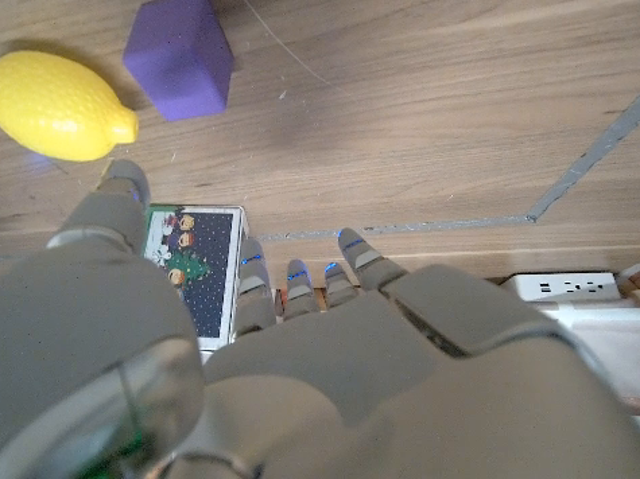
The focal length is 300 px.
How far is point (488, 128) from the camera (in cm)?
23.2
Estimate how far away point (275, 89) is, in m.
0.211
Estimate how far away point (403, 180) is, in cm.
29.6
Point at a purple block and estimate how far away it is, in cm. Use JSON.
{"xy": [177, 59], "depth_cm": 14.6}
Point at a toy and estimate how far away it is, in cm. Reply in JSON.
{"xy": [54, 106], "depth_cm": 17.5}
